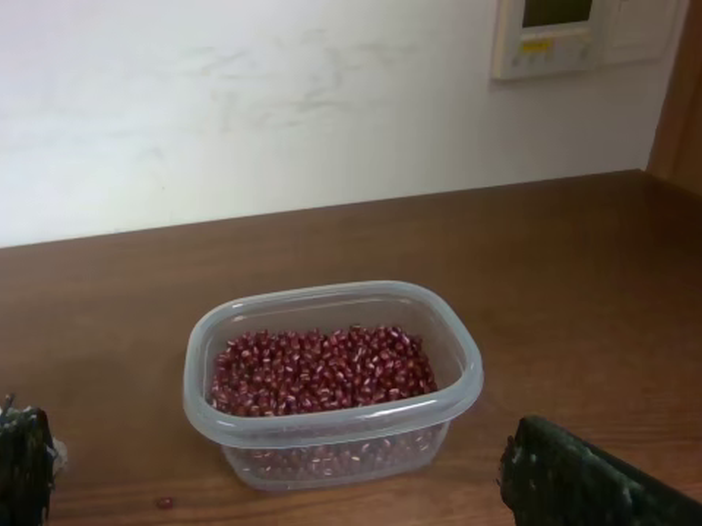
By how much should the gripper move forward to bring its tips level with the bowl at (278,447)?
3.7 in or so.
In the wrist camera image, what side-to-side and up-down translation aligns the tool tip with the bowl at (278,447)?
The move is 0.2 in left and 4.0 in down.
